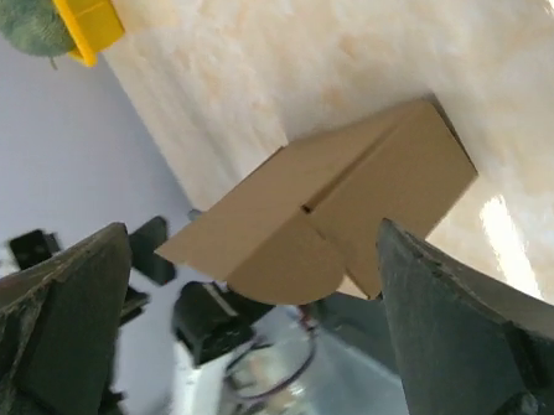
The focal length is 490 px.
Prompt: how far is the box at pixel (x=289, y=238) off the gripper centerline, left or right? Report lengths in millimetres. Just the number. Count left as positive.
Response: -14

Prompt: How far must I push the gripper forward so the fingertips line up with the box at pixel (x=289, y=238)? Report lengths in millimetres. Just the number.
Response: 32

